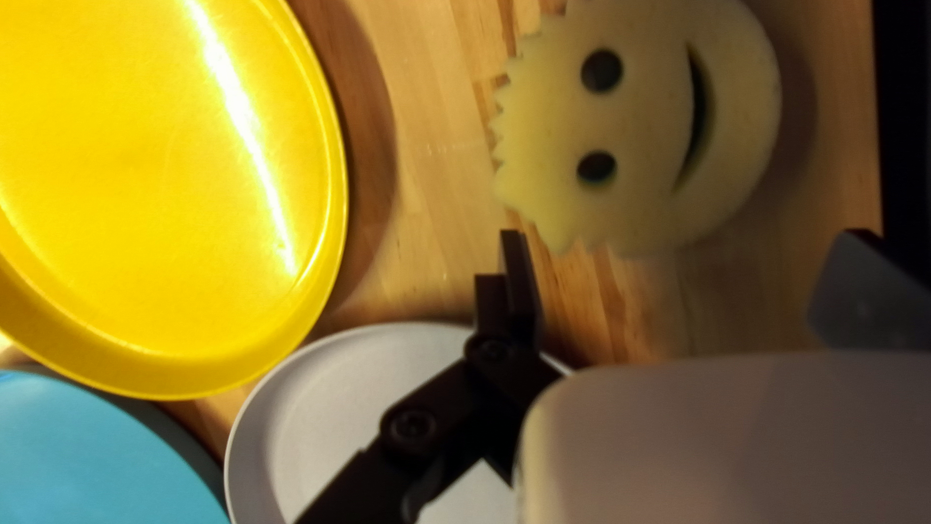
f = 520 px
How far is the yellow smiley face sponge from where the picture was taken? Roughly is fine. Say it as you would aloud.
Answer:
One hundred eighty-two millimetres
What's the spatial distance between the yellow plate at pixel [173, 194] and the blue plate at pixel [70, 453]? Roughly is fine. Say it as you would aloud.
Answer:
Two hundred nine millimetres
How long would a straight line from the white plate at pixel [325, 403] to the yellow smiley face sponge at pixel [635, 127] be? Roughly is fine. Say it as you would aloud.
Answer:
Two hundred eighteen millimetres
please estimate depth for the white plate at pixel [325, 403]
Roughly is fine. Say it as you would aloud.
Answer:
Two hundred ninety-one millimetres
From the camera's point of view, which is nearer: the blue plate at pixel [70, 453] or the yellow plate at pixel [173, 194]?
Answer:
The yellow plate
